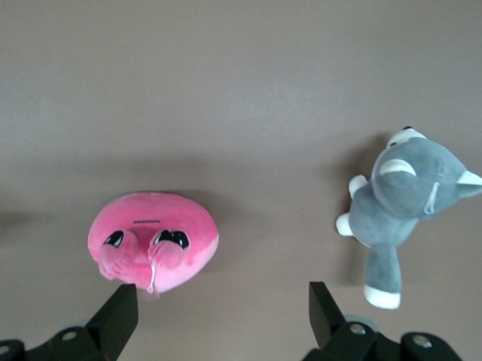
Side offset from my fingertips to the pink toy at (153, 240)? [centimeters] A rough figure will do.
left by 10 centimeters
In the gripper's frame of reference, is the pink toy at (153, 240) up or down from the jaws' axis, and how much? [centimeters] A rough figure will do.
down by 3 centimeters
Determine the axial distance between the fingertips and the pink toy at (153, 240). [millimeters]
around 186 millimeters
